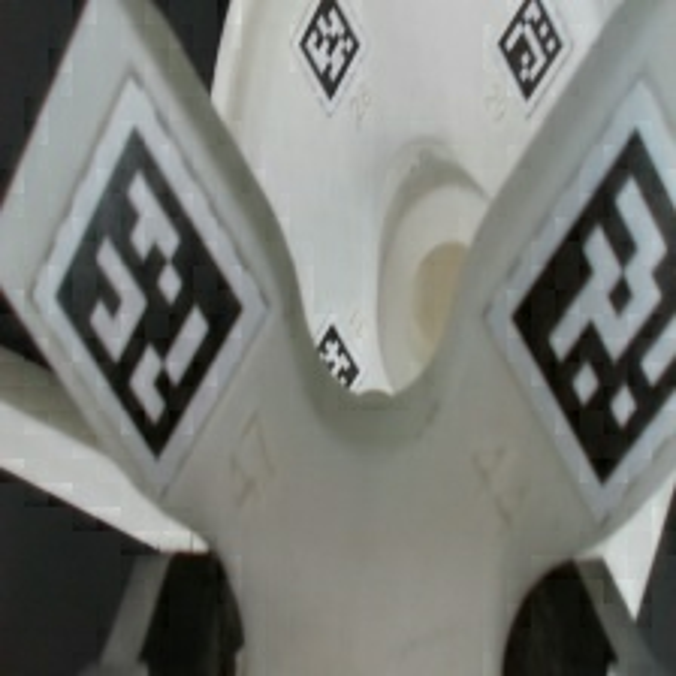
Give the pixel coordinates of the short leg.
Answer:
(439, 273)

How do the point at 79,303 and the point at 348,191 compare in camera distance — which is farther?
the point at 348,191

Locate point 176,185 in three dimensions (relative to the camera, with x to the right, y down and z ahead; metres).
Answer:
(-0.021, -0.011, 0.061)

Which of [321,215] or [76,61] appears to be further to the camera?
[321,215]

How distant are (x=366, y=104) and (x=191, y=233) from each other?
17.1cm

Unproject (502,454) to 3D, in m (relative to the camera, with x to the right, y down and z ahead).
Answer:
(0.023, 0.010, 0.068)

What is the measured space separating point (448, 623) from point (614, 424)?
0.097ft

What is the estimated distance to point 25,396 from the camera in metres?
0.239

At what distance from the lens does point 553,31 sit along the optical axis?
8.27 inches

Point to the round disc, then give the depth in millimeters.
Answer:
(333, 137), 226 millimeters

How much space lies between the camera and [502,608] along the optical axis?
0.075 metres

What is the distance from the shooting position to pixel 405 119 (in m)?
0.222

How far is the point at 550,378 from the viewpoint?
0.064m

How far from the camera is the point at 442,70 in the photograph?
8.54 inches

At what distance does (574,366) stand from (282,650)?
0.167 ft

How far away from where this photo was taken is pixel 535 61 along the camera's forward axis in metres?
0.213

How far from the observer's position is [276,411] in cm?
6.9

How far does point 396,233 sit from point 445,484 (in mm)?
72

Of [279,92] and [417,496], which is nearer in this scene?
[417,496]
